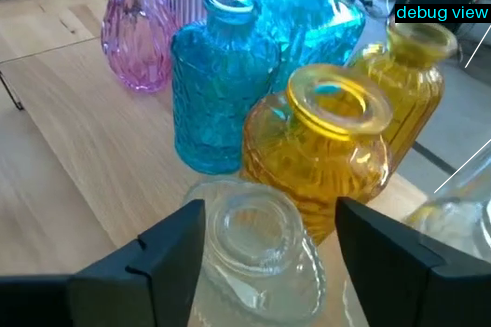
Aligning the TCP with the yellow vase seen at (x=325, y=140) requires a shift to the right.
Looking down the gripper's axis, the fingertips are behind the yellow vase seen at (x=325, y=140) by 2.3 centimetres.
